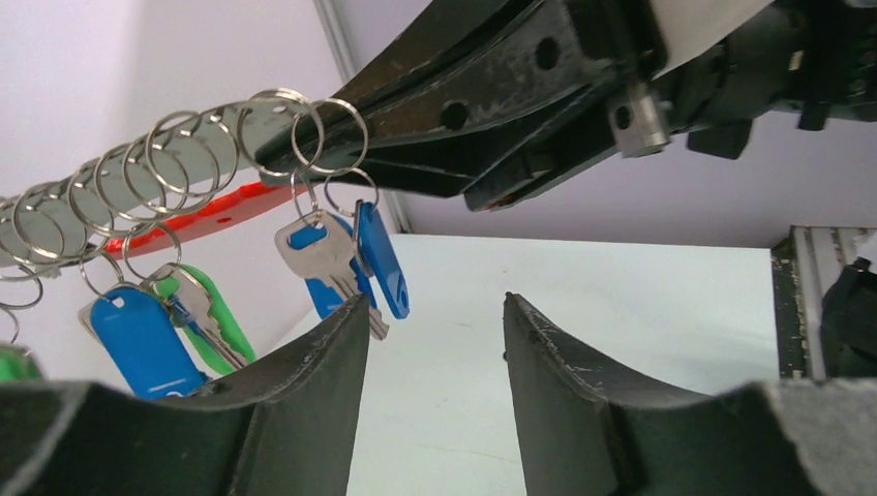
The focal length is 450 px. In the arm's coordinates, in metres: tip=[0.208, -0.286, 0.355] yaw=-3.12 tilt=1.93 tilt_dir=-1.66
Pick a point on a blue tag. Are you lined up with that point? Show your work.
Blue tag: at (135, 331)
Where the gripper would land if it went straight down: below the image
Offset right in the image ≈ -0.095 m
Offset up in the image ≈ -0.009 m (measured in the arm's xy plane; from this camera angle, the point appears above the landing spot)
Image right, in the arm's axes = (cos(yaw), sin(yaw)) = (cos(-3.12), sin(-3.12)) = (-1.000, -0.022)
Image up, in the arm's axes = (-sin(yaw), cos(yaw)) = (0.022, -1.000)
Move = offset right × image right + offset up × image up = -0.095 × (-1.000, -0.022) + (-0.009) × (0.022, -1.000) = (0.095, 0.011) m
Target = tip + move = (0.208, -0.286) + (0.095, 0.011) = (0.303, -0.275) m
Length of the move = √(0.095² + 0.011²) = 0.096 m
Lined up (within 0.02 m)? 0.096 ≥ 0.02, so no
